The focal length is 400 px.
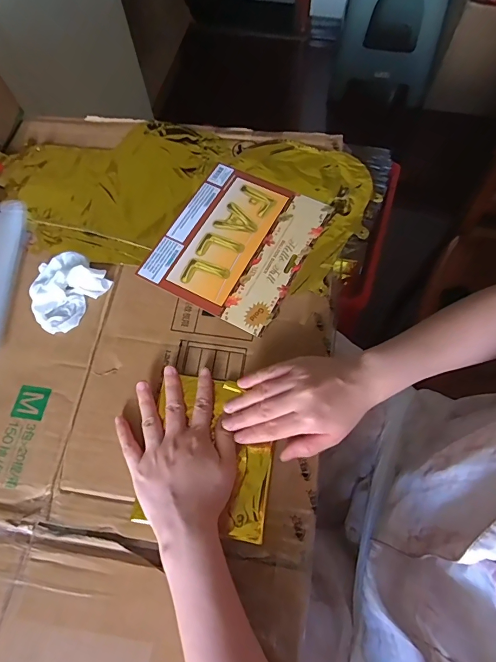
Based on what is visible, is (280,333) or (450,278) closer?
(280,333)

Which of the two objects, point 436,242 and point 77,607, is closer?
point 77,607

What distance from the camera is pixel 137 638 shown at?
32.9 centimetres

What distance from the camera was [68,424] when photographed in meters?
0.399

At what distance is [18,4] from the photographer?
115.3cm

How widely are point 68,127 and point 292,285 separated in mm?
403

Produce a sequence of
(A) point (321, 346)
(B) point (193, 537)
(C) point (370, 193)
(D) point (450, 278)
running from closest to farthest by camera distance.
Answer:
(B) point (193, 537) < (A) point (321, 346) < (C) point (370, 193) < (D) point (450, 278)

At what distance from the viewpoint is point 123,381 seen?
41.7 cm

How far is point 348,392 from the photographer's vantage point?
1.210 feet

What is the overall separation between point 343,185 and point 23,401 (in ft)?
1.477

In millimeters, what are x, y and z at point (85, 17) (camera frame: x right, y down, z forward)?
(-469, -904, 1152)

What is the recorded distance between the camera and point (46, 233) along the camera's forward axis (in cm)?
49.4

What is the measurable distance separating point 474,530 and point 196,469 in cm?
22.2

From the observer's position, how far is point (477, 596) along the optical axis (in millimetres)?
277

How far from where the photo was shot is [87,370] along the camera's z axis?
42.1 centimetres

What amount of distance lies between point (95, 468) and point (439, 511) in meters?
0.318

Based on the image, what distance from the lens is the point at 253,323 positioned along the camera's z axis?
0.435 m

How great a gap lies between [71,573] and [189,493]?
129 millimetres

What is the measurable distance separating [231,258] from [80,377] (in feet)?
0.689

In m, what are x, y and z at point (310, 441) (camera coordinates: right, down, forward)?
(0.058, 0.103, 0.370)

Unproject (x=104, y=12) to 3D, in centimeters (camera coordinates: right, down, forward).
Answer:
(-40.4, -89.6, 112.2)

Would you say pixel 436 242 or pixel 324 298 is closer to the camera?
pixel 324 298

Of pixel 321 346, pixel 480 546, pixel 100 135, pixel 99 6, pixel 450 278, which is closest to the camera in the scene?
pixel 480 546
